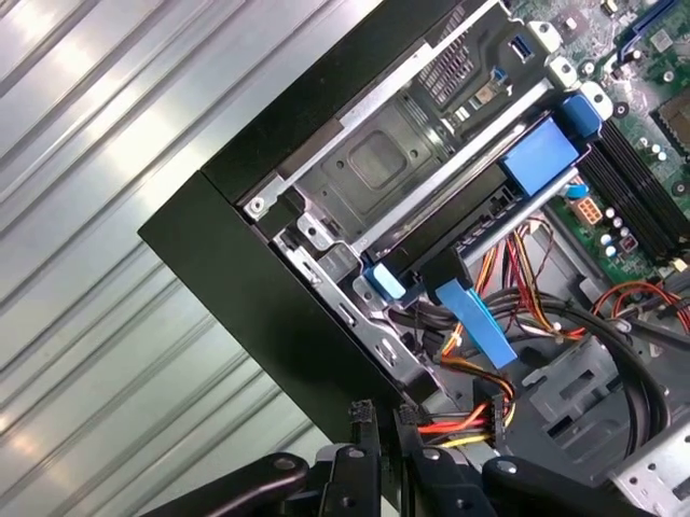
1. What depth does the camera see the point at 320,238 at? Measure in centimeters. Round it.
18 cm
2. How far from the camera would you say the case at 248,279 is? Measure in centimeters. Round it.
17 cm
3. For the log: distance between the point at 455,50 and the case at 248,279? Measure in centimeters. Round it.
17 cm
